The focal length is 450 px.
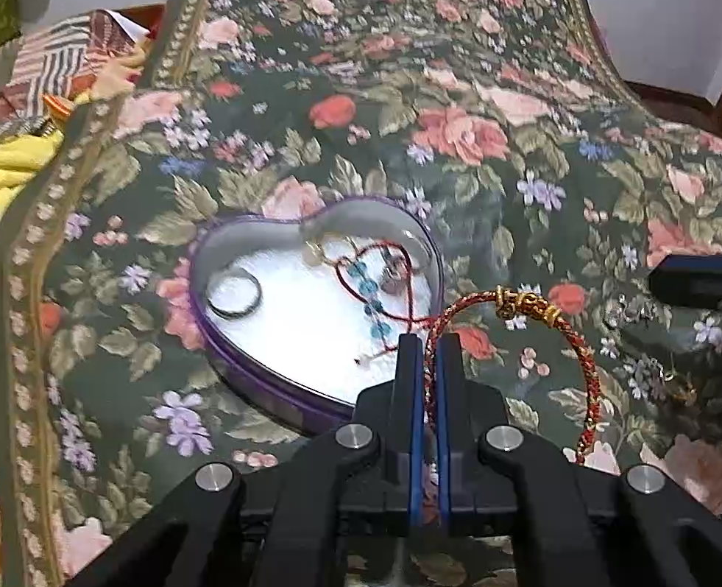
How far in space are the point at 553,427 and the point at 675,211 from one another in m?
0.181

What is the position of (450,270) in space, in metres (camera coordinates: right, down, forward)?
(0.044, -0.011, 0.218)

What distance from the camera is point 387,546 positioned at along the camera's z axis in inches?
5.35

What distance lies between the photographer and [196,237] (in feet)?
0.685

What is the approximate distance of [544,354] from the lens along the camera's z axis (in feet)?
0.635

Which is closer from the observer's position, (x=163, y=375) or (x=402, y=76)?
(x=163, y=375)

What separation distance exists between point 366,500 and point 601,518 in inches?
1.58

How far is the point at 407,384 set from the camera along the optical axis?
10.0cm

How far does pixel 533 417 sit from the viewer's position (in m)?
0.174

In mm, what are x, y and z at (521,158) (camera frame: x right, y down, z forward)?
(92, -77, 241)

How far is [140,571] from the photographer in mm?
54

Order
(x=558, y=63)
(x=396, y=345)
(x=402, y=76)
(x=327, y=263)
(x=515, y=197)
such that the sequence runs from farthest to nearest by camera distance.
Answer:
(x=558, y=63) > (x=402, y=76) > (x=515, y=197) > (x=327, y=263) > (x=396, y=345)

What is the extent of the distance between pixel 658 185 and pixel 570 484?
0.863 feet

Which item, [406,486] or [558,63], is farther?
[558,63]

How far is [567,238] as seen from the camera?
0.226 metres

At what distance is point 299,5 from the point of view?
1.693ft

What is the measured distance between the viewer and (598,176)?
0.248 metres

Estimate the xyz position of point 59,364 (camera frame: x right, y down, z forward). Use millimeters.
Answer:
(-135, 36, 167)

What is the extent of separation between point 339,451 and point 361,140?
0.200m

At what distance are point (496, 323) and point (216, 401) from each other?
0.425ft

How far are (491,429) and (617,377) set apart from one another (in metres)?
0.142

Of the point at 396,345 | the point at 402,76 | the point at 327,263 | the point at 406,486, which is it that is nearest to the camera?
the point at 406,486
